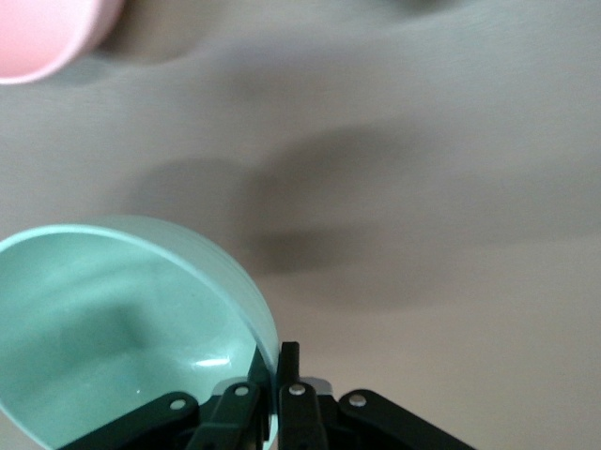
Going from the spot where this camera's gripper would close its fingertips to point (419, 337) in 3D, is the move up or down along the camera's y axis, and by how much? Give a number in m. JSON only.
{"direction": "down", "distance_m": 0.026}

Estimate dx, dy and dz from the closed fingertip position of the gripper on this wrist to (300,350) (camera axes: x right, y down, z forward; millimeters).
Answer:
(9, 43, 137)

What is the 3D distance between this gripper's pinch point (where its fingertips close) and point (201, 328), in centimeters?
5.6

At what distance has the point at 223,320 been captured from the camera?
0.634ft

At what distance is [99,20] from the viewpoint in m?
0.16

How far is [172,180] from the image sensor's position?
246mm

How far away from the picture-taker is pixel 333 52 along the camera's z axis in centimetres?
19.6

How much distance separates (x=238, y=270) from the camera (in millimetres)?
152

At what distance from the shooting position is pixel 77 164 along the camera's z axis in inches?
9.89

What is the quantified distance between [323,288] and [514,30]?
0.19 meters

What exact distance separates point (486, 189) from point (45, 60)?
0.832 ft

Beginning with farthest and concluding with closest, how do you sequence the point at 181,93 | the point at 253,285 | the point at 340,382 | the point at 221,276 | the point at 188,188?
the point at 340,382
the point at 188,188
the point at 181,93
the point at 253,285
the point at 221,276

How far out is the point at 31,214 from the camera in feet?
0.91

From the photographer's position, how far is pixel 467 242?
23.6cm

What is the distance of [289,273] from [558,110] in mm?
190

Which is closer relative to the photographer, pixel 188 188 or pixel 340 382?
pixel 188 188

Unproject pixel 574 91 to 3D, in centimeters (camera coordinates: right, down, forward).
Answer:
(14.2, -7.1, 18.8)

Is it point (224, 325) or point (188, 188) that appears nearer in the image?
point (224, 325)

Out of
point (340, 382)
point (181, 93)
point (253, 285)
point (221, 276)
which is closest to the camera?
point (221, 276)

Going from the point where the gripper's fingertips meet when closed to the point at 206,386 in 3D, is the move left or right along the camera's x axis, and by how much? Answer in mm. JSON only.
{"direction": "left", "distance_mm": 42}

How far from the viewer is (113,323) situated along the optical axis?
0.619 ft

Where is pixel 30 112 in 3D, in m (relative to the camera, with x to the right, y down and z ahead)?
(-0.180, -0.076, 0.238)

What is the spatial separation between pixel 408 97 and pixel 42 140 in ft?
0.79

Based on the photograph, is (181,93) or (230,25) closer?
(230,25)

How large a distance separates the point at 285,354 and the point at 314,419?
50mm

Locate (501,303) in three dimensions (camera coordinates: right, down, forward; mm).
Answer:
(140, 54, 254)

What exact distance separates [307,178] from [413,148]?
67mm
